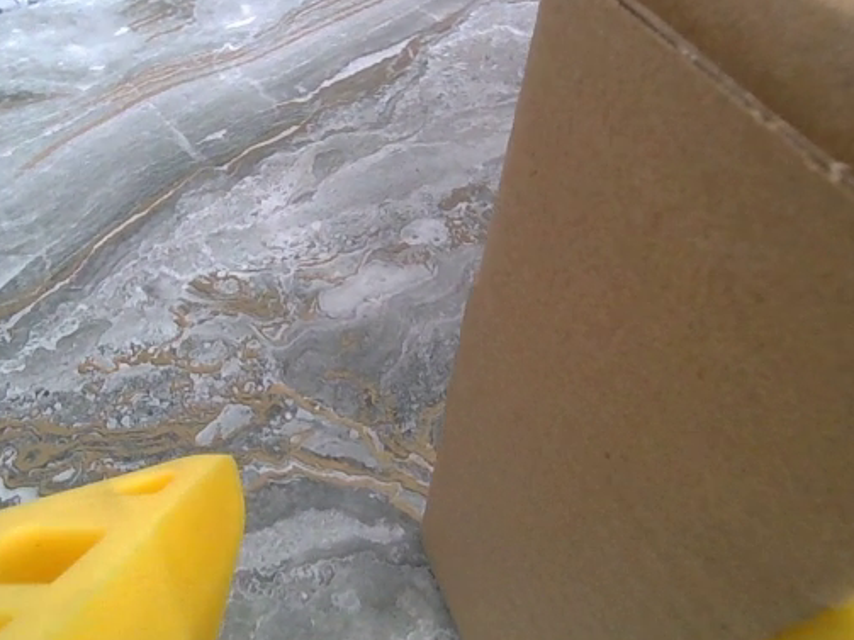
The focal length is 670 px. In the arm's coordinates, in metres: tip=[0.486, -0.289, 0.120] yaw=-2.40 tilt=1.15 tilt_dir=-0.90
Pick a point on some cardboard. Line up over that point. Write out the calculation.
Cardboard: pixel (715, 426)
Going straight down, the gripper lands at: (405, 623)
Offset right in the picture ≈ 0.018 m
Offset up in the picture ≈ -0.006 m (as if seen from straight overhead; perspective puts the point's pixel above the landing spot)
Picture right, in the arm's axes = (cos(yaw), sin(yaw)) = (cos(-2.40), sin(-2.40)) = (-0.737, -0.675)
Picture up, in the arm's axes = (-sin(yaw), cos(yaw)) = (0.675, -0.737)
Move = offset right × picture right + offset up × picture up = 0.018 × (-0.737, -0.675) + (-0.006) × (0.675, -0.737) = (-0.017, -0.008) m
Target = tip + move = (0.486, -0.289) + (-0.017, -0.008) = (0.469, -0.297) m
Distance to move = √((-0.017)² + (-0.008)²) = 0.019 m
Lined up to begin with (within 0.02 m)? 0.019 < 0.02, so yes
